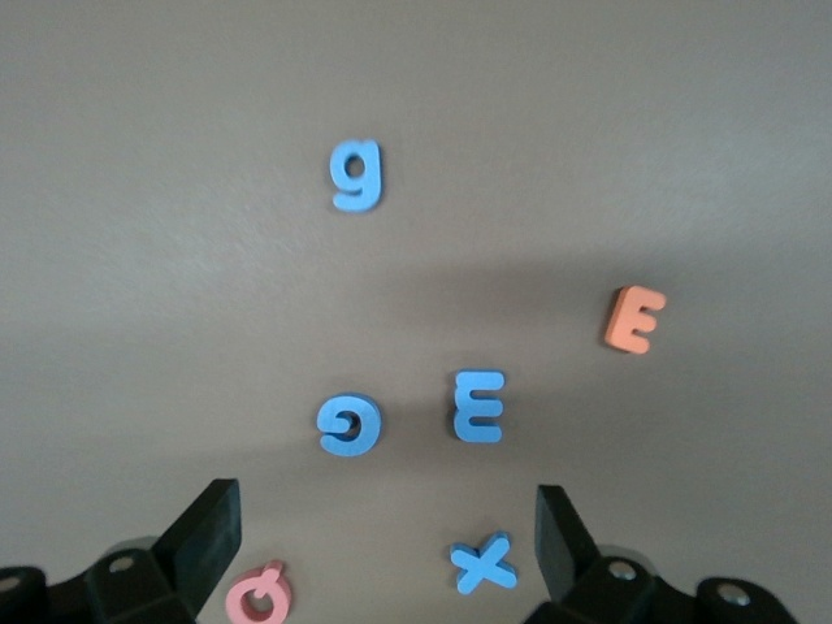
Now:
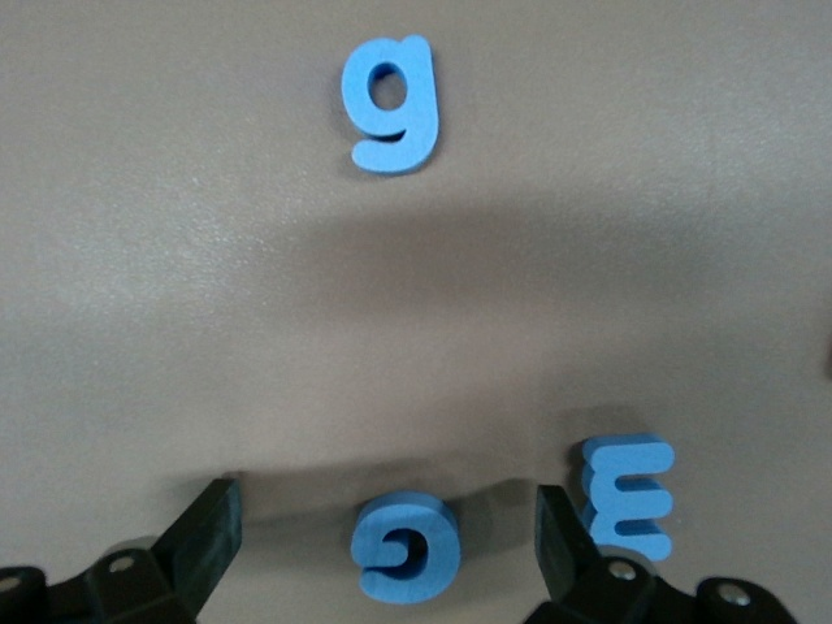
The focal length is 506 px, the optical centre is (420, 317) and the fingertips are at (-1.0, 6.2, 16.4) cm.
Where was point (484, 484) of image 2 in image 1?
[397, 390]
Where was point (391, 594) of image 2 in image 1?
[338, 449]
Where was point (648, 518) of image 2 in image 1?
[488, 416]
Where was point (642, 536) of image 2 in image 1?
[485, 427]
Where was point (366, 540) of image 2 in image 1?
[326, 415]
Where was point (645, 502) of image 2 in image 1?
[487, 407]
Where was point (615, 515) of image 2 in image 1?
[469, 413]
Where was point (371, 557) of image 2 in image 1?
[328, 426]
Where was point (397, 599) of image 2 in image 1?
[341, 453]
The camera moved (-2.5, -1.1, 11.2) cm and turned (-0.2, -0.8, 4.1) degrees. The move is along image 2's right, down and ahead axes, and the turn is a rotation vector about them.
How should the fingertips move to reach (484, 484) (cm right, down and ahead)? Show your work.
Same point in image 1: (397, 390)
Lens distortion: small
With the camera's turn undone = (397, 390) rotated by (0.2, 0.8, -4.1) degrees = (409, 389)
Disparity in y = 389 − 484 = -95 px
Pixels from centre = 389 − 317 = 72 px
Depth = (focal length × move down − pixels from centre × move ahead) / disparity = (506 × (-1.1) − 72 × 11.2) / (-95) = (-556.6 − 806.4) / (-95) = -1363 / (-95) = 14.3 cm
Right of the camera = (x − centre x) × depth / focal length = (484 − 420) × 14.3 / 506 = 1.8 cm
Down from the camera = (y − centre y) × depth / focal length = (484 − 317) × 14.3 / 506 = 4.7 cm
From the fingertips = (right, down, depth) − fingertips = (1.8, 4.7, 14.3) − (-1.0, 6.2, 16.4) = (2.8, -1.5, -2.1) cm
If I closed now, would that point be between the fingertips? maybe
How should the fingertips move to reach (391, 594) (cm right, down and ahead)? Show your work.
Same point in image 1: (338, 449)
Lens distortion: small
With the camera's turn undone = (338, 449) rotated by (0.2, 0.8, -4.1) degrees = (355, 452)
Disparity in y = 452 − 594 = -142 px
Pixels from centre = 452 − 317 = 135 px
Depth = (focal length × move down − pixels from centre × move ahead) / disparity = (506 × (-1.1) − 135 × 11.2) / (-142) = (-556.6 − 1512) / (-142) = -2068.6 / (-142) = 14.6 cm
Right of the camera = (x − centre x) × depth / focal length = (391 − 420) × 14.6 / 506 = -0.8 cm
Down from the camera = (y − centre y) × depth / focal length = (594 − 317) × 14.6 / 506 = 8.0 cm
From the fingertips = (right, down, depth) − fingertips = (-0.8, 8.0, 14.6) − (-1.0, 6.2, 16.4) = (0.2, 1.8, -1.8) cm
If I closed now, would that point be between the fingertips? maybe
